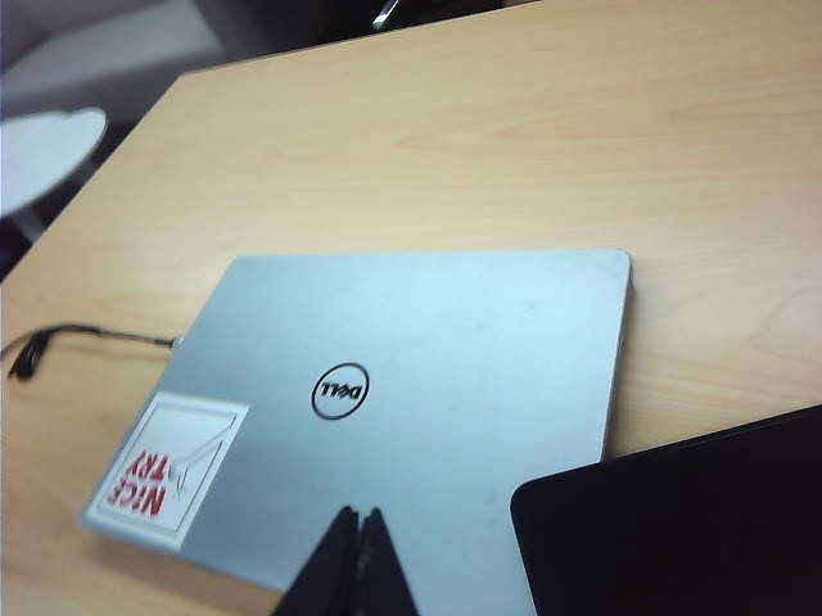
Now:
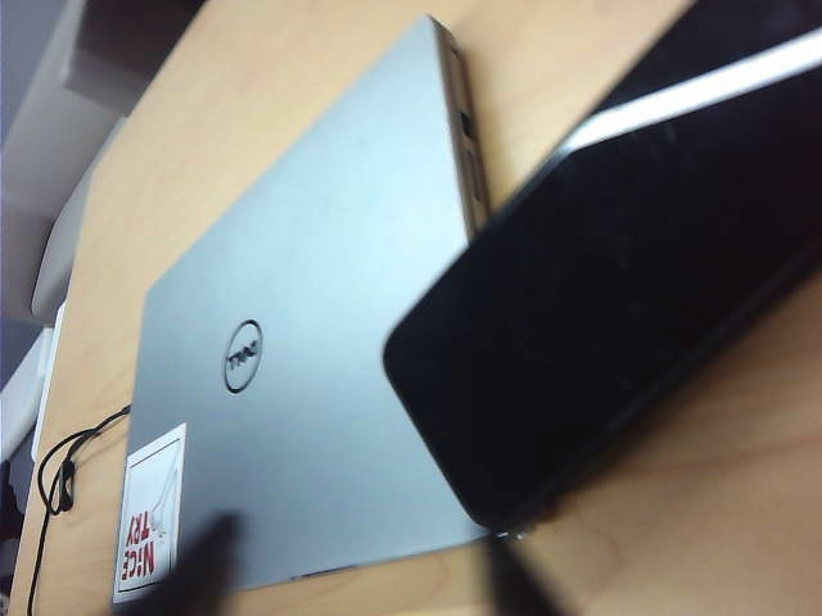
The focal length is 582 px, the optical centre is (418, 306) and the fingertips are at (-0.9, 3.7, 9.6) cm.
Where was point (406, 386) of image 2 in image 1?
[526, 531]
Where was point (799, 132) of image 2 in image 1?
out of view
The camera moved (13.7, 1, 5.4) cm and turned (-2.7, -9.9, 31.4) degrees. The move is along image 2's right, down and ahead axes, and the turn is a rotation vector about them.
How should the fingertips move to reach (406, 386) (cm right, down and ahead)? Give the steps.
Same point in image 1: (526, 531)
Lens distortion: small
Without the rotation = (526, 531) rotated by (2.7, 9.9, -31.4) degrees = (729, 394)
Parallax in x = 729 - 406 = 323 px
Pixels from centre = 729 - 418 = 311 px
Depth = (focal length * move right - pixels from centre * move ahead) / parallax = (582 * 13.7 - 311 * 5.4) / 323 = (7973.4 - 1679.4) / 323 = 6294 / 323 = 19.5 cm
Right of the camera = (x - centre x) * depth / focal length = (406 - 418) * 19.5 / 582 = -0.4 cm
Down from the camera = (y - centre y) * depth / focal length = (386 - 306) * 19.5 / 582 = 2.7 cm
Offset = (right, down, depth) - fingertips = (-0.4, 2.7, 19.5) - (-0.9, 3.7, 9.6) = (0.5, -1.0, 9.9) cm
Between the fingers? no
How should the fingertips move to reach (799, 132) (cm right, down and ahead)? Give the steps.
Same point in image 1: out of view, so can't triangulate
Estimated depth ≈ 14.4 cm
Right of the camera = (x - centre x) * depth / focal length = (799 - 418) * 14.4 / 582 = 9.4 cm
Down from the camera = (y - centre y) * depth / focal length = (132 - 306) * 14.4 / 582 = -4.3 cm
Offset = (right, down, depth) - fingertips = (9.4, -4.3, 14.4) - (-0.9, 3.7, 9.6) = (10.3, -8.0, 4.8) cm
Between the fingers? no
